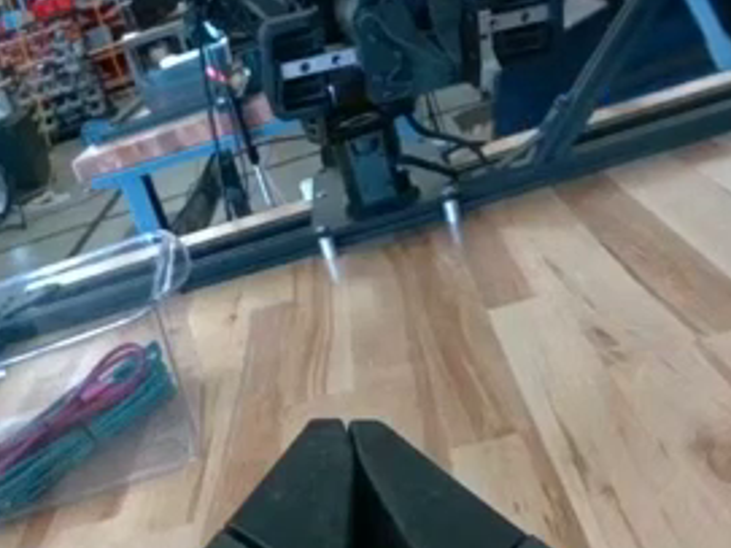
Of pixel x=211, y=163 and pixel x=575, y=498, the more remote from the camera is pixel x=211, y=163.
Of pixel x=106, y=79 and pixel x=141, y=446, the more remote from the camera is pixel x=106, y=79.
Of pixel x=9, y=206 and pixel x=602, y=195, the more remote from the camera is pixel x=9, y=206.
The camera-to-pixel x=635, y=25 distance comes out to 769 mm.
